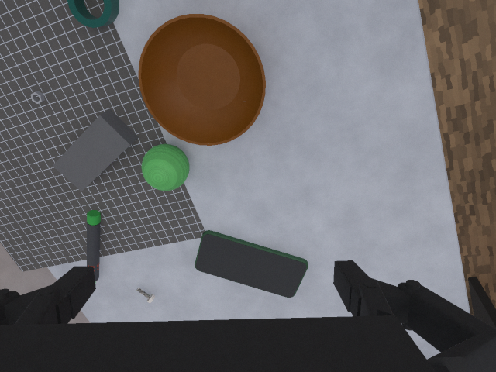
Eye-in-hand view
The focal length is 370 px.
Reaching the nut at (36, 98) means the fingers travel 9.4 inches left, 2.7 inches up and 13.1 inches forward.
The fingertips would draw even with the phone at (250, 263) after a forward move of 13.5 inches.
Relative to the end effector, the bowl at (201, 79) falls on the left.
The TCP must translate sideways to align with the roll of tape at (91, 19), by 5.6 inches left.
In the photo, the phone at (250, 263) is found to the right of the gripper.
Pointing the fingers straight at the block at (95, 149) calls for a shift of 6.4 inches left and 0.3 inches up.
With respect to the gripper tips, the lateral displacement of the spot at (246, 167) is 0.8 inches right.
